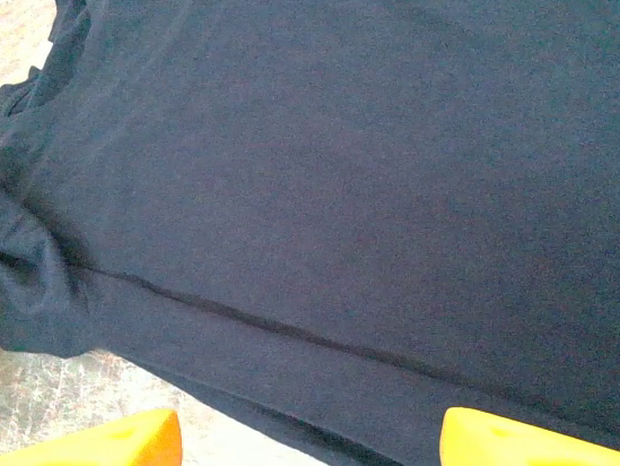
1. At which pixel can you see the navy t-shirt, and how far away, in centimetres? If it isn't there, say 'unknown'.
(338, 166), 22.9 centimeters
